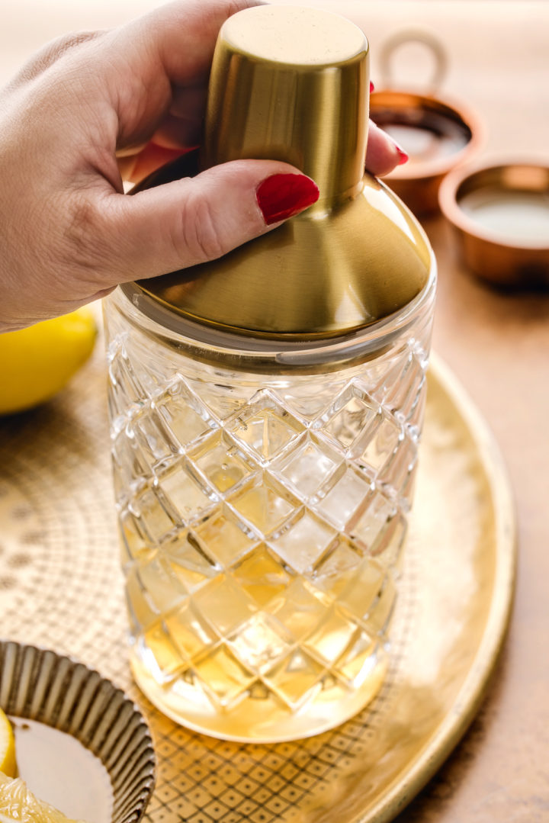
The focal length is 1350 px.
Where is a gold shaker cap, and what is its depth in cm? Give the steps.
Position in the image: (325, 139)
Edges: (288, 6), (310, 336)
Span in pixels = √((310 − 288)² + (336 − 6)²) = 331 px
Physical span ≈ 9.1 cm
Distance from the camera = focal length × physical span ÷ span in pixels = 1350 × 9.1 ÷ 331 = 37.1 cm
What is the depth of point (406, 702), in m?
0.46
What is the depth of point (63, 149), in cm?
38.0
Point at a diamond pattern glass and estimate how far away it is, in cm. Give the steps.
Position in the image: (261, 526)
Edges: (255, 737), (274, 361)
Span in pixels = √((274 − 255)² + (737 − 361)²) = 376 px
Physical span ≈ 11.7 cm
Distance from the camera = focal length × physical span ÷ span in pixels = 1350 × 11.7 ÷ 376 = 42.0 cm
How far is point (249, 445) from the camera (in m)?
0.40
